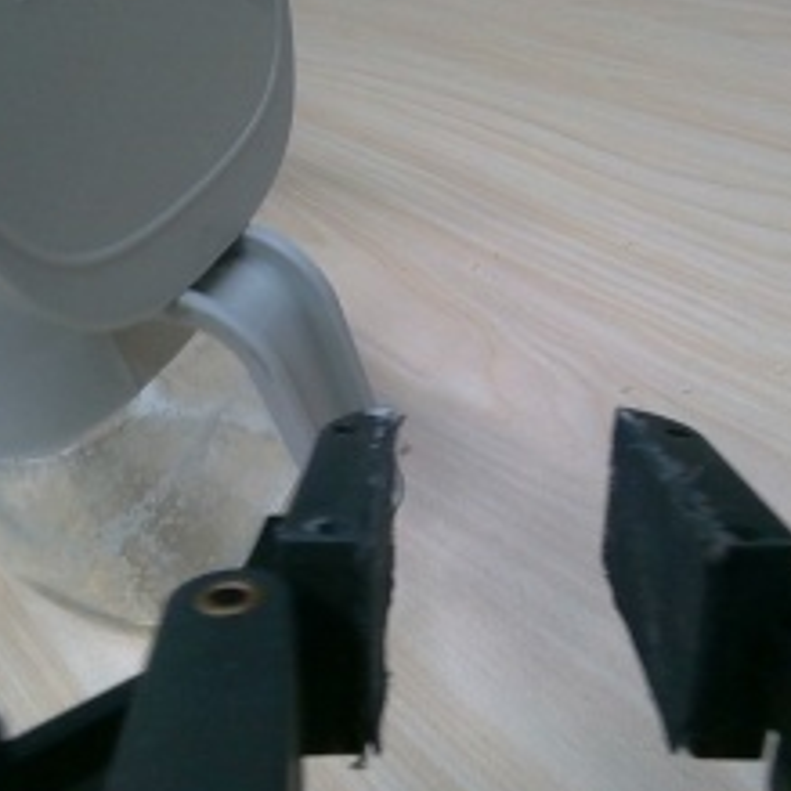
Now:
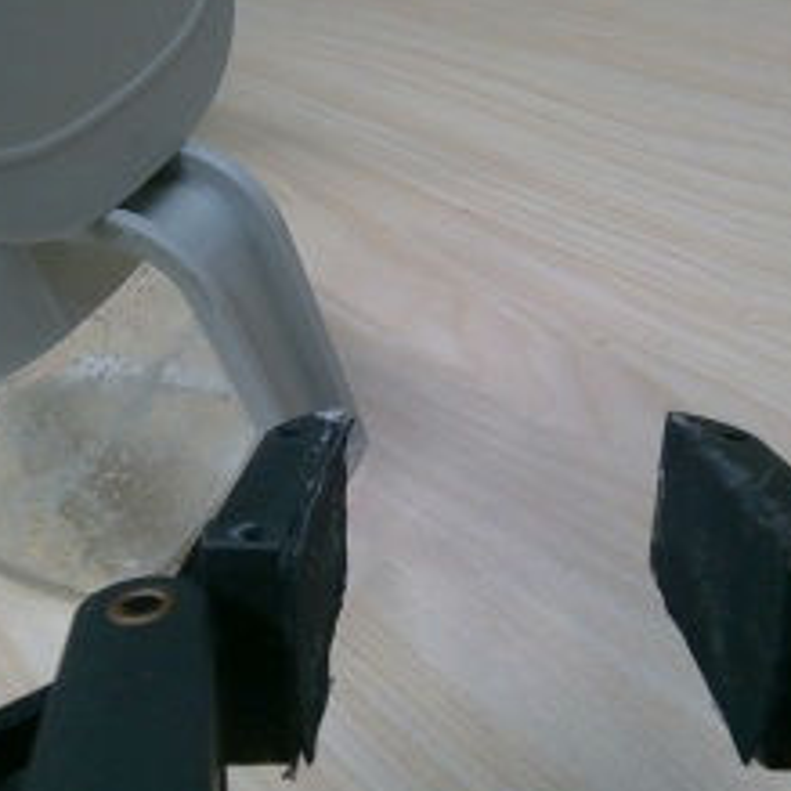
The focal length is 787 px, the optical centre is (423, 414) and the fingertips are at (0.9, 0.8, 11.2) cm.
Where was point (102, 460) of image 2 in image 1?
[161, 507]
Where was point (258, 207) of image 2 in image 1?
[310, 281]
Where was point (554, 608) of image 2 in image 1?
[579, 650]
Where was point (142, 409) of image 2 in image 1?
[199, 460]
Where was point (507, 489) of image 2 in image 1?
[535, 533]
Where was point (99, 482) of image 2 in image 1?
[157, 526]
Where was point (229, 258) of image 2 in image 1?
[284, 327]
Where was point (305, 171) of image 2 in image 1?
[343, 213]
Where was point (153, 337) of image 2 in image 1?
[209, 391]
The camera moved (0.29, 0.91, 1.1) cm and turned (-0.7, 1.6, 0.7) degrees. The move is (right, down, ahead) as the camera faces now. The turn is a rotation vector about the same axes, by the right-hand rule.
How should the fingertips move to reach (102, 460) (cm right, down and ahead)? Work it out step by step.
Match in image 1: (161, 507)
Lens distortion: small
Without the rotation = (161, 507) rotated by (0.7, -1.6, -0.7) degrees = (138, 501)
Shift in y = 501 - 460 = 41 px
Pixels from centre = 501 - 414 = 87 px
Depth = (focal length * move down - pixels from centre * move ahead) / shift = (787 * 0.91 - 87 * 1.1) / 41 = (716.17 - 95.7) / 41 = 620.47 / 41 = 15.1 cm
Right of the camera = (x - centre x) * depth / focal length = (102 - 423) * 15.1 / 787 = -6.2 cm
Down from the camera = (y - centre y) * depth / focal length = (460 - 414) * 15.1 / 787 = 0.9 cm
Offset = (right, down, depth) - fingertips = (-6.2, 0.9, 15.1) - (0.9, 0.8, 11.2) = (-7.1, 0.1, 3.9) cm
Between the fingers? no
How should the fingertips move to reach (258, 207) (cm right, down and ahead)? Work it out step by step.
Match in image 1: (310, 281)
Lens distortion: small
Without the rotation = (310, 281) rotated by (0.7, -1.6, -0.7) degrees = (286, 272)
Shift in y = 272 - 207 = 65 px
Pixels from centre = 272 - 414 = -142 px
Depth = (focal length * move down - pixels from centre * move ahead) / shift = (787 * 0.91 - (-142) * 1.1) / 65 = (716.17 - (-156.2)) / 65 = 872.37 / 65 = 13.4 cm
Right of the camera = (x - centre x) * depth / focal length = (258 - 423) * 13.4 / 787 = -2.8 cm
Down from the camera = (y - centre y) * depth / focal length = (207 - 414) * 13.4 / 787 = -3.5 cm
Offset = (right, down, depth) - fingertips = (-2.8, -3.5, 13.4) - (0.9, 0.8, 11.2) = (-3.7, -4.3, 2.2) cm
Between the fingers? no
